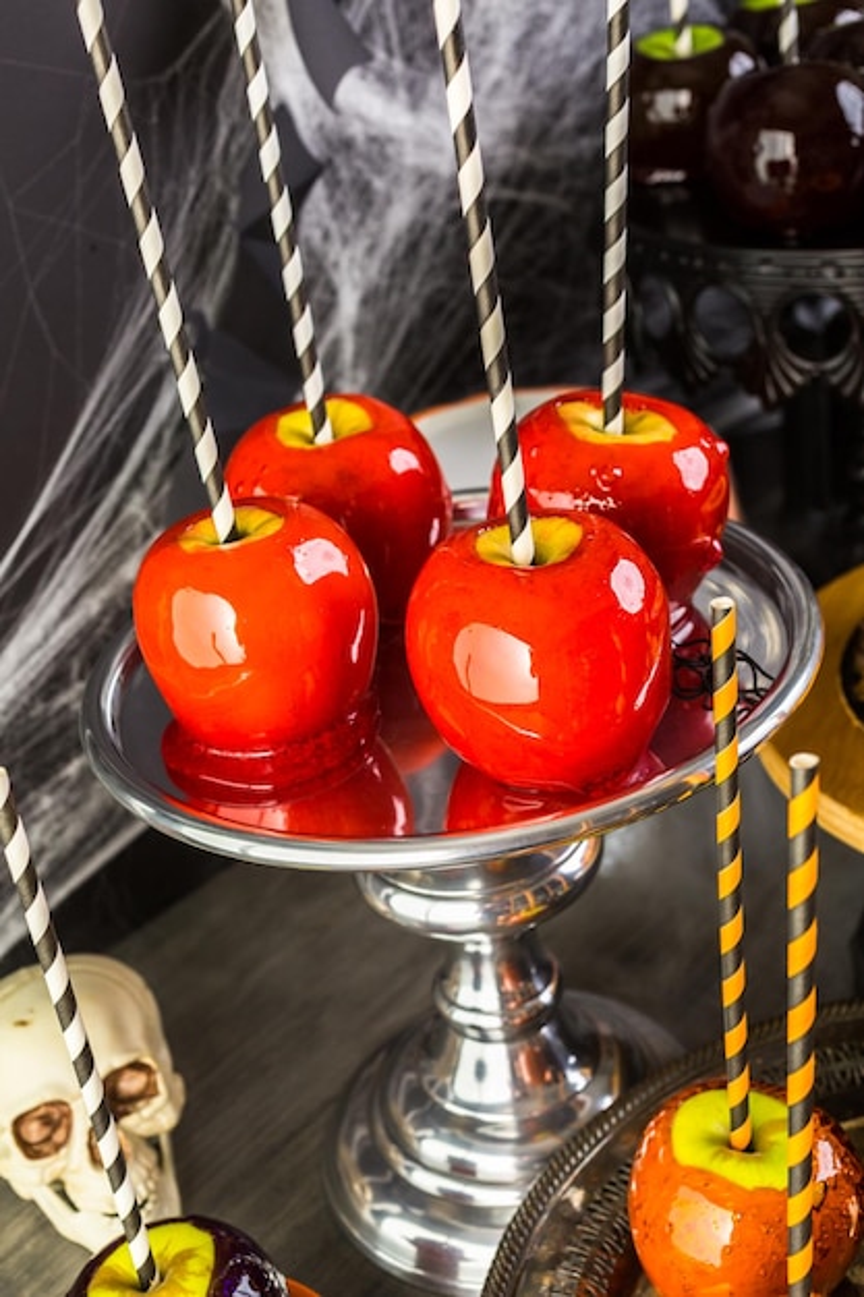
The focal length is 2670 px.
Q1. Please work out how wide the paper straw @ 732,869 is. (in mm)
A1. 5

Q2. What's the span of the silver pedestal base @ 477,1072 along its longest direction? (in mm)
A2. 151

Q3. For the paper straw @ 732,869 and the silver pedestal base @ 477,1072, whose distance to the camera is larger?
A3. silver pedestal base

